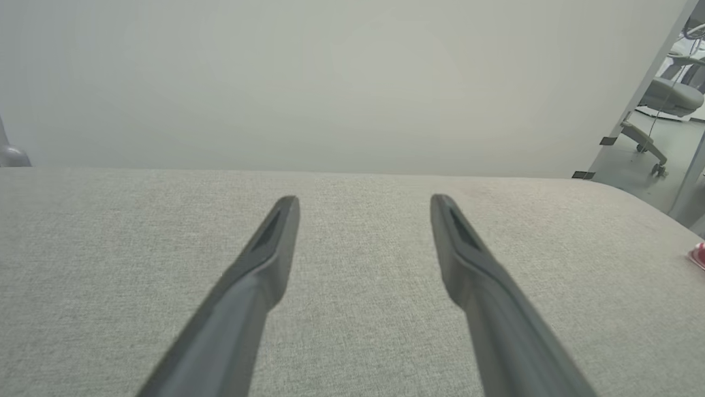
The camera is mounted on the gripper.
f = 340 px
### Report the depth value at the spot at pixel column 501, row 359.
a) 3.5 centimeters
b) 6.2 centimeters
b) 6.2 centimeters

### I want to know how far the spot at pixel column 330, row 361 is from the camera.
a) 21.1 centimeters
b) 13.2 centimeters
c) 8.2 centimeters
a) 21.1 centimeters

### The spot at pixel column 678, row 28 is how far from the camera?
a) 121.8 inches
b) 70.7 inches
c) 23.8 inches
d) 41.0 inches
c) 23.8 inches

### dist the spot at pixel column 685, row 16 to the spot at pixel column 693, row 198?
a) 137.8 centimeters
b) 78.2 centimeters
b) 78.2 centimeters

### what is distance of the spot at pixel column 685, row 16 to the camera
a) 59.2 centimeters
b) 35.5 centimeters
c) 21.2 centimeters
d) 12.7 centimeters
a) 59.2 centimeters

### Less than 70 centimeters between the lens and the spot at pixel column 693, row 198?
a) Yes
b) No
b) No

